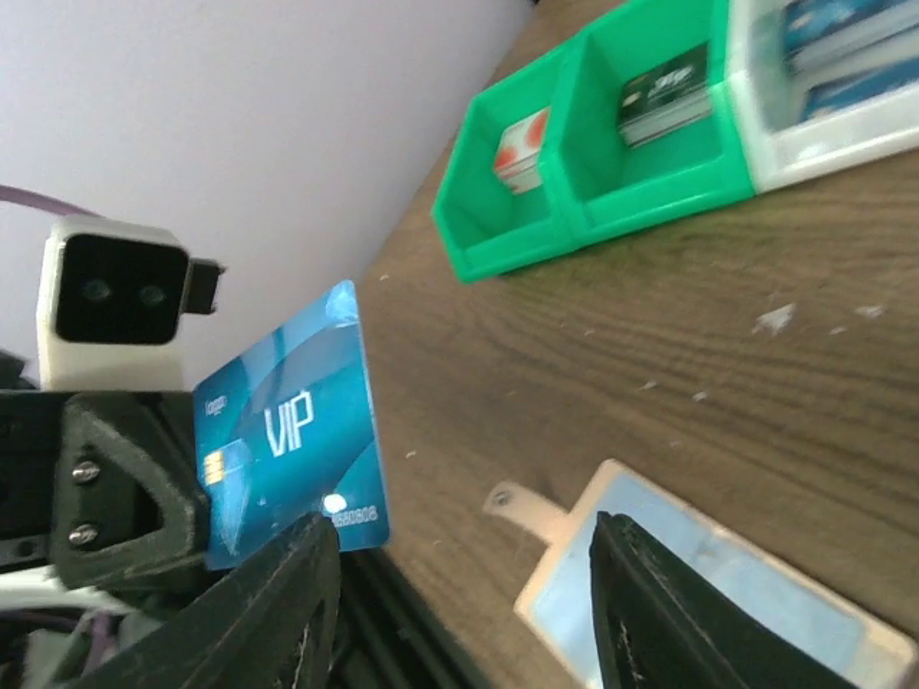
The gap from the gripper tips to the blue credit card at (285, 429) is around 5.8 cm.
